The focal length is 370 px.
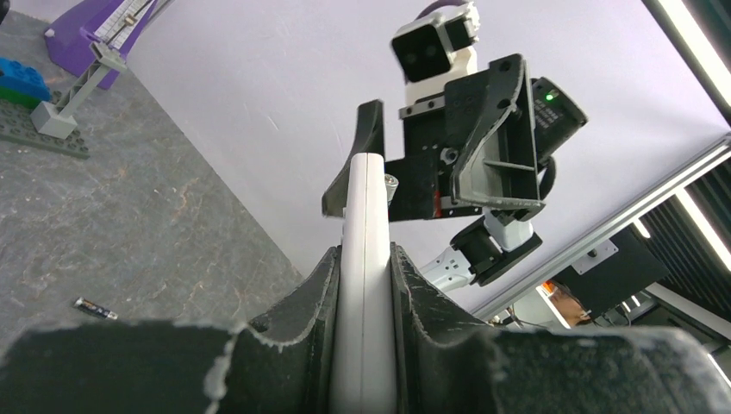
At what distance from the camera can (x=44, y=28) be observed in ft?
2.12

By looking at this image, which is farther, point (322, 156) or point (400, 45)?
point (322, 156)

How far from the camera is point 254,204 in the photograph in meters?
0.87

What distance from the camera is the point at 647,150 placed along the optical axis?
79.9 centimetres

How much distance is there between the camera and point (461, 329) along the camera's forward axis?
7.3 centimetres

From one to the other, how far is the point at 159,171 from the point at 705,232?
448.3 cm

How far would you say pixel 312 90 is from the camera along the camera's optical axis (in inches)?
32.53

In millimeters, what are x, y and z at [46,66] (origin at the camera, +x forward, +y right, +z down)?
(584, -516, -223)

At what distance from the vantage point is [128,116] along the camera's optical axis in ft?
2.25

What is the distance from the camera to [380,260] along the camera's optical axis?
0.12 meters

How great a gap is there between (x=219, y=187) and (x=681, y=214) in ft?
14.24

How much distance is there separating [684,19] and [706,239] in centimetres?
253.2

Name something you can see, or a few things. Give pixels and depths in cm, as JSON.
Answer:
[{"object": "table", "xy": [172, 250], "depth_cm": 55.2}, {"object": "remote", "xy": [365, 216], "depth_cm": 13.9}]

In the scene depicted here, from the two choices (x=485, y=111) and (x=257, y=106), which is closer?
(x=485, y=111)

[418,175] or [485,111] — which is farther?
[418,175]

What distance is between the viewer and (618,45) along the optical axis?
0.77 metres

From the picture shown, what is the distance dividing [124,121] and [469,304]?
81.5 centimetres

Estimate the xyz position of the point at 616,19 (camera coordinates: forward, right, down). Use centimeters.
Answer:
(76.2, 51.0, -39.0)
